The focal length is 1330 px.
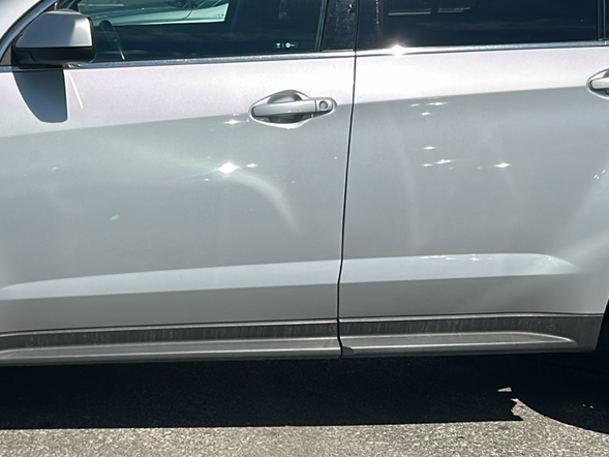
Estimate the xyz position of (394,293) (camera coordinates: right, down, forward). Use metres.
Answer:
(0.28, 0.20, 4.19)

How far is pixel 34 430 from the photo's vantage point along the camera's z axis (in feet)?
14.4

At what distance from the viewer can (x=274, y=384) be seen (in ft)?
16.3

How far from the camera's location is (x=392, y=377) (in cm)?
510

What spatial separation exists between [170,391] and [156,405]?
16cm

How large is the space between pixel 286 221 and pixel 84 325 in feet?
2.27

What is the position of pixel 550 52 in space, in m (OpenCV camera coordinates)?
(0.77, -0.55, 4.24)

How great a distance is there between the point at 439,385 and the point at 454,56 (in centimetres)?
143

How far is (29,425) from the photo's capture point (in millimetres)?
4426

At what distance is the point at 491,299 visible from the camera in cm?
428

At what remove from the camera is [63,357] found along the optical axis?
4.07 metres

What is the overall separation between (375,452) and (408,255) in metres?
0.67

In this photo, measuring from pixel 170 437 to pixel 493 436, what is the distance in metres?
1.08

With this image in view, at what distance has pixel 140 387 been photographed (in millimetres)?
4871

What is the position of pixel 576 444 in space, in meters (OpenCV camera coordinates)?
(0.89, 0.71, 4.52)

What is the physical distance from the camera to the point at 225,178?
13.0ft

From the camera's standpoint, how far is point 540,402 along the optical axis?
4.91 meters
